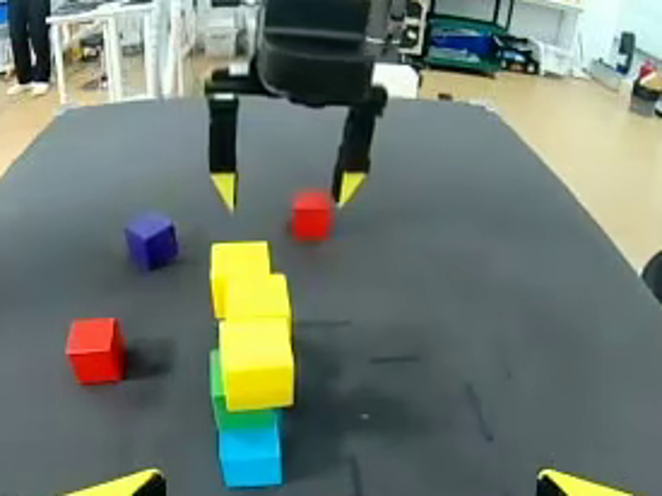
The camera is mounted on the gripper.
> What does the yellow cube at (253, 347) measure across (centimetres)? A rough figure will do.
Somewhere near 3 centimetres.
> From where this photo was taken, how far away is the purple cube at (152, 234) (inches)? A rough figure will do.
It's about 14 inches away.
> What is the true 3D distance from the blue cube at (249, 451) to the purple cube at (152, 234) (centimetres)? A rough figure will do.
The distance is about 21 centimetres.
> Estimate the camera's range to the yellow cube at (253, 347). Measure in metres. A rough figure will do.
Looks like 0.21 metres.
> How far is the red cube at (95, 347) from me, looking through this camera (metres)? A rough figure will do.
Depth: 0.28 metres.
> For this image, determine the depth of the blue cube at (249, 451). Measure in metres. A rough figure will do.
It's about 0.24 metres away.
